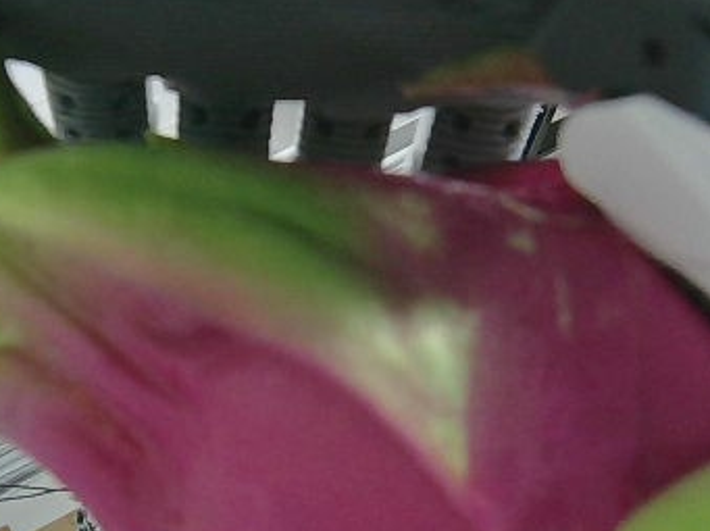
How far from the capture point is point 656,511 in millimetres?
83

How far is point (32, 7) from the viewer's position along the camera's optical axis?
0.089m

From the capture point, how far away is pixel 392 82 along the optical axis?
9.1cm

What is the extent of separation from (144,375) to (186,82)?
0.030 meters

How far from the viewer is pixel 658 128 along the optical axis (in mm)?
79

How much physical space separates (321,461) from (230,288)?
0.062 ft

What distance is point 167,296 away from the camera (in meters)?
0.094

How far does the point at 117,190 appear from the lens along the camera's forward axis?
93 mm

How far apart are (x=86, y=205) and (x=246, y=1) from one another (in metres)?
0.025

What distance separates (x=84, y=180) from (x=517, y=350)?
4.4cm

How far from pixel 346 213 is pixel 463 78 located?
1.6cm

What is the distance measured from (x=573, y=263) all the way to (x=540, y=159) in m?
0.019

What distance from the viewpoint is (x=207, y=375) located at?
0.312 feet

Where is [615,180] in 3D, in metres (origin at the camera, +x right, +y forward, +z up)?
(0.021, 0.083, 0.007)

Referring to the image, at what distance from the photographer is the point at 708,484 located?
0.083 m

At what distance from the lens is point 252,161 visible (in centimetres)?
9.8

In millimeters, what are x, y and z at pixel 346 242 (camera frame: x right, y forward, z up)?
(-1, 92, 2)

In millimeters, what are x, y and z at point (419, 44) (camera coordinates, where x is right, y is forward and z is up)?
(5, 86, 19)
